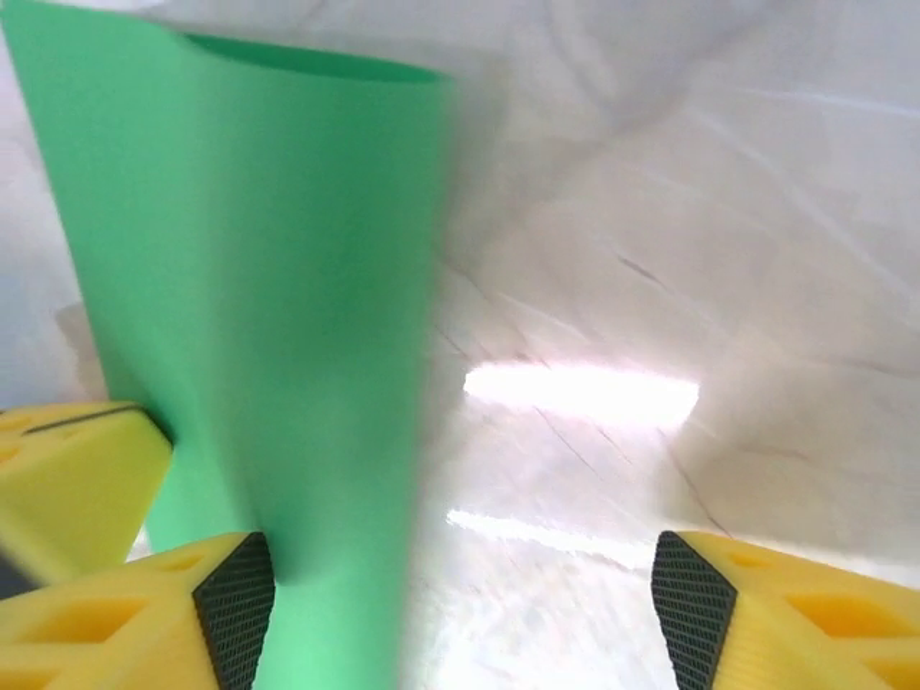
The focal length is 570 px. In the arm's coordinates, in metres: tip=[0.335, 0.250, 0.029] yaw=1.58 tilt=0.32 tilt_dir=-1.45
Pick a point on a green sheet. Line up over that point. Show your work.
Green sheet: pixel (247, 187)
Spot straight below the gripper: (492, 484)
Error right in the image ~ -0.034 m
Error up in the image ~ 0.057 m
Image right, in the arm's axes = (cos(yaw), sin(yaw)) = (cos(1.58), sin(1.58)) = (-0.009, 1.000)
Image up, in the arm's axes = (-sin(yaw), cos(yaw)) = (-1.000, -0.009)
Move = error right * image right + error up * image up = -0.034 * (-0.009, 1.000) + 0.057 * (-1.000, -0.009) = (-0.057, -0.035) m
Target = tip + move = (0.335, 0.250) + (-0.057, -0.035) = (0.278, 0.215) m
Distance to move = sqrt((-0.057)**2 + (-0.035)**2) = 0.067 m
Already lined up (within 0.02 m)? 0.067 >= 0.02, so no
